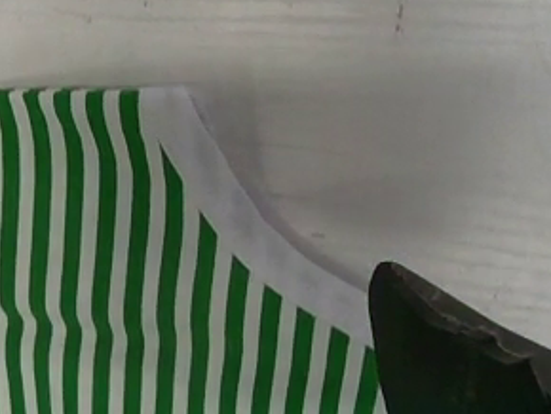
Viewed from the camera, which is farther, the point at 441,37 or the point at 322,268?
the point at 322,268

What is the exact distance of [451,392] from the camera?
10.5 centimetres

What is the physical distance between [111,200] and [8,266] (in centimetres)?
4.1

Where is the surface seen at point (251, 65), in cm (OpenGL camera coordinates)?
(-0.6, 3.6, -19.1)

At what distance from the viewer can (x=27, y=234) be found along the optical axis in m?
0.21

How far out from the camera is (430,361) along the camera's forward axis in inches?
4.52

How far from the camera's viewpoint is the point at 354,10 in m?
0.18

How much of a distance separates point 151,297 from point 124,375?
28mm

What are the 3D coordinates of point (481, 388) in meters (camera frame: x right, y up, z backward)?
(0.025, -0.022, -0.095)

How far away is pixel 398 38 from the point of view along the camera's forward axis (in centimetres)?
18.4

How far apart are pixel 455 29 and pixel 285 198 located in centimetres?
6.0

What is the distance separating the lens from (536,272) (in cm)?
19.8

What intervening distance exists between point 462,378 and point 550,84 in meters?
0.10

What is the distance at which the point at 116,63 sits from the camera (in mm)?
195

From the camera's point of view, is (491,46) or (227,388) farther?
(227,388)

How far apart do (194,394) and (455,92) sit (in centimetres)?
11.4

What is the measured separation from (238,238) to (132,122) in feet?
0.14

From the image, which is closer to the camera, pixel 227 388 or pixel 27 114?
pixel 27 114

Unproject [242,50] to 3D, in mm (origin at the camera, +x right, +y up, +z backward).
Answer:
(-9, 40, -190)

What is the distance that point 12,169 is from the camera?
20.7cm

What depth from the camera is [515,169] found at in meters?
0.19
